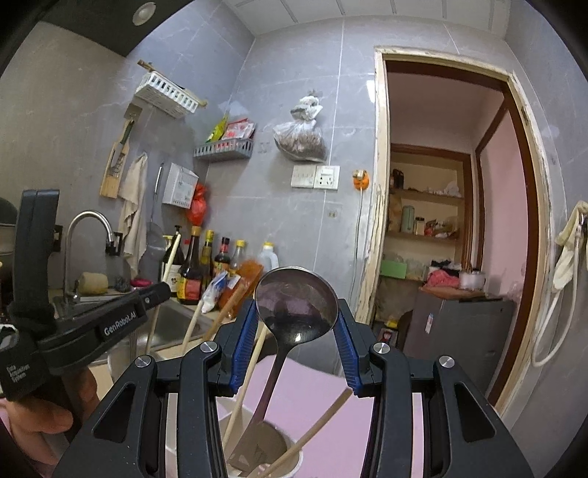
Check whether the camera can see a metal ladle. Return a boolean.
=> True
